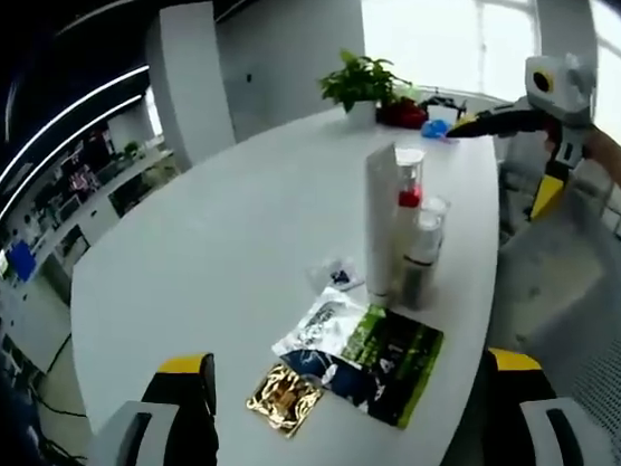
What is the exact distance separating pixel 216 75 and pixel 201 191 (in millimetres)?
2330

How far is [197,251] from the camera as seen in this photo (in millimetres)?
435

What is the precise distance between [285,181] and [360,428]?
56.1 cm

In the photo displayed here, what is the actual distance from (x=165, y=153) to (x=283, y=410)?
2.49m

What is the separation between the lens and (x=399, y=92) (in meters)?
0.92

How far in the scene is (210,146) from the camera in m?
2.49

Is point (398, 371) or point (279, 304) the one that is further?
point (279, 304)

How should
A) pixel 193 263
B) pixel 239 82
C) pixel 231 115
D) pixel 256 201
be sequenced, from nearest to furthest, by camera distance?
pixel 193 263 < pixel 256 201 < pixel 239 82 < pixel 231 115

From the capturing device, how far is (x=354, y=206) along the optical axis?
454 mm

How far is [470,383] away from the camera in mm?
161

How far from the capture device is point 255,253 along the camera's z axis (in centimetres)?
39.6

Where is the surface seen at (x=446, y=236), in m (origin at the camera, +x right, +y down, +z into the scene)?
(0.219, 0.002, 0.341)

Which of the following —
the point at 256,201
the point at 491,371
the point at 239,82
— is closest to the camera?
the point at 491,371

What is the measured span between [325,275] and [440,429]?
243 millimetres

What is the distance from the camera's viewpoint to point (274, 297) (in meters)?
0.31

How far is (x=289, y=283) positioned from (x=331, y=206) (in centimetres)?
20.0

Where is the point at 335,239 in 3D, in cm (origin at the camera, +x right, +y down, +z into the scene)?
(4.1, 1.1, 38.3)

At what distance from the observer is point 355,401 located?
0.18 m

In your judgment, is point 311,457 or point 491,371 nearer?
point 491,371

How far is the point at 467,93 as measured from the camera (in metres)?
1.50

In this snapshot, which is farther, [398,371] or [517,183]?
[517,183]

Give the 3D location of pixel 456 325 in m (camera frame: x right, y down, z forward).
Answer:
(0.166, 0.105, 0.220)

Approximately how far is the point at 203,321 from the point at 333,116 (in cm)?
134.7
